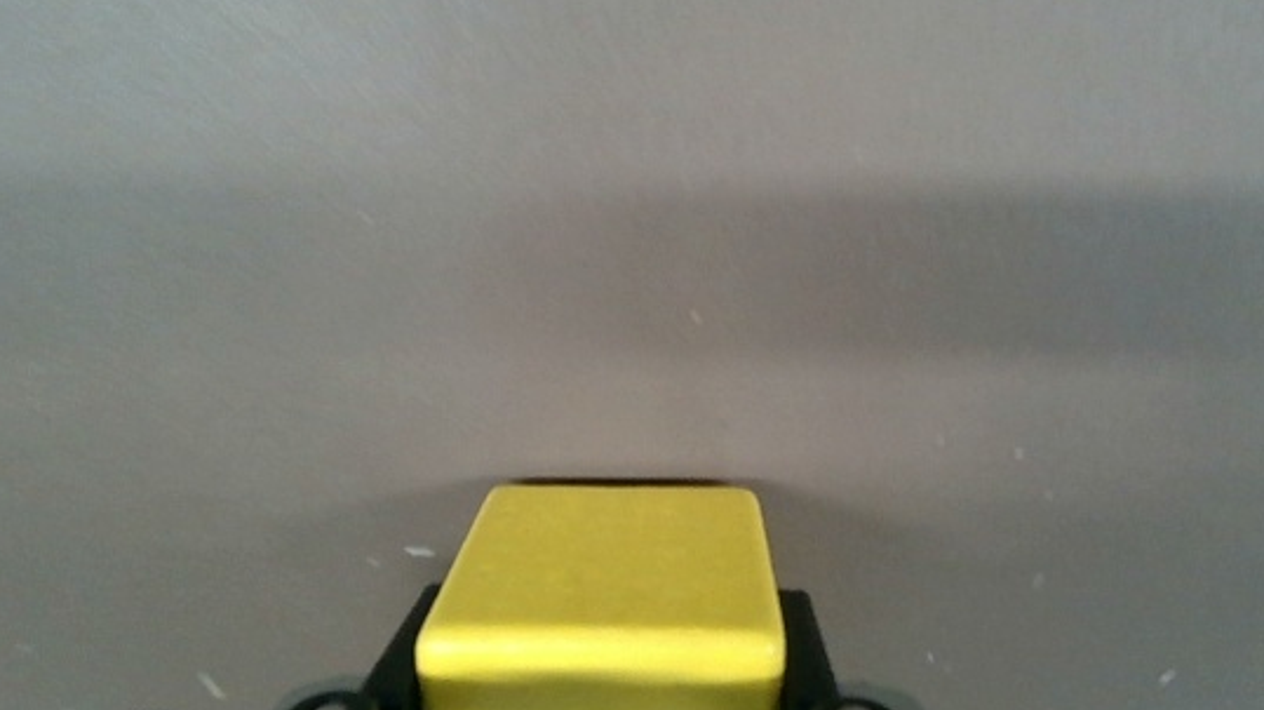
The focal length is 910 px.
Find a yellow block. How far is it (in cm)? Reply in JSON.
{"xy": [600, 647], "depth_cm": 12.2}
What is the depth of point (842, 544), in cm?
18.0
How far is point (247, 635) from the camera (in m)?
0.184
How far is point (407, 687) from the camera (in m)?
0.125
